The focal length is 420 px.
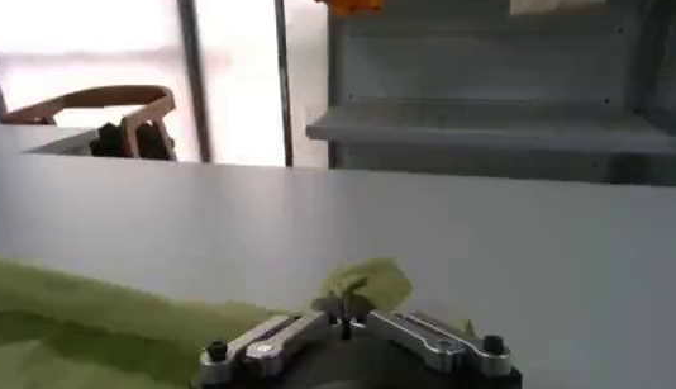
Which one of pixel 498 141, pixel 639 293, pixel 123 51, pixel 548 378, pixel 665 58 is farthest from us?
pixel 123 51

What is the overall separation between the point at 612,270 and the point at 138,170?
0.603m

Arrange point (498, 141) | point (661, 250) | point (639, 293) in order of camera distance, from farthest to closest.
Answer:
point (498, 141) → point (661, 250) → point (639, 293)

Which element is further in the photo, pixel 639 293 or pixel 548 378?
pixel 639 293

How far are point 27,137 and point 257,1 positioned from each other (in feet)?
3.521

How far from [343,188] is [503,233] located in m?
0.205

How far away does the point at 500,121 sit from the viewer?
1146 millimetres

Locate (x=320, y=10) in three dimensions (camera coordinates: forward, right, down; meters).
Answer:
(1.562, -0.063, -0.668)

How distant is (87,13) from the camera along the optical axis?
1.910 m

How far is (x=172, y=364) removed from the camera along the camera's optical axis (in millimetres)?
254

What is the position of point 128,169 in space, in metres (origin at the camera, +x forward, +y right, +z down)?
(0.631, -0.318, -0.038)

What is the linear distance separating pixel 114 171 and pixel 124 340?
0.423m

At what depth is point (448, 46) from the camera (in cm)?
134.2

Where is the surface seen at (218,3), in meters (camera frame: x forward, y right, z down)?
(1.719, -0.484, -0.769)

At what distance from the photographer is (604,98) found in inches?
50.76

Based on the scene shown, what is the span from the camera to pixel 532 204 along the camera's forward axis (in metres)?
0.475

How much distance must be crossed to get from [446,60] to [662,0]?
0.573 m

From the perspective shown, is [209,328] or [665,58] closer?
[209,328]

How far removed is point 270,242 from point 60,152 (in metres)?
0.671

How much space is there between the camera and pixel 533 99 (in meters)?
1.341

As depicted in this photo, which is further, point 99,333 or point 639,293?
point 639,293

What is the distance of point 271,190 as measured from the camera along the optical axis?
1.764 feet

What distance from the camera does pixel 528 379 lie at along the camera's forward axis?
0.239 metres
